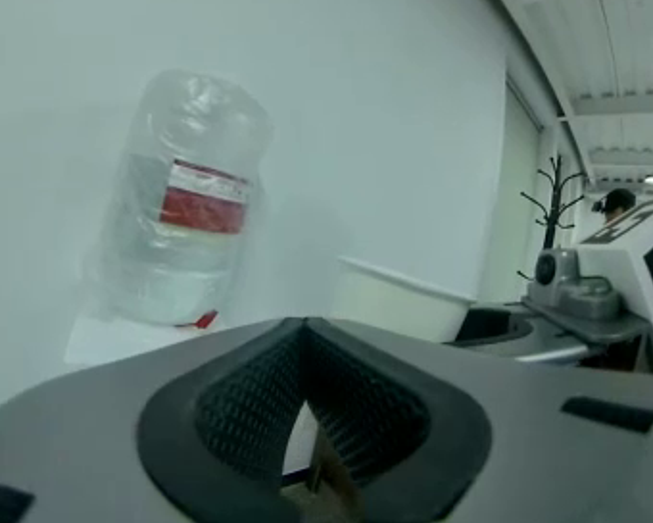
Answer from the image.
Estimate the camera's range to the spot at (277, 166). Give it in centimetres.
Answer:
73.7 centimeters.
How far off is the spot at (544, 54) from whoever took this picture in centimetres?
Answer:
154.1 centimeters.
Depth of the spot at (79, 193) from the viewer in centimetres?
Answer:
48.2 centimeters.
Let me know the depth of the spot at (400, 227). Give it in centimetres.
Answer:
109.7 centimeters.
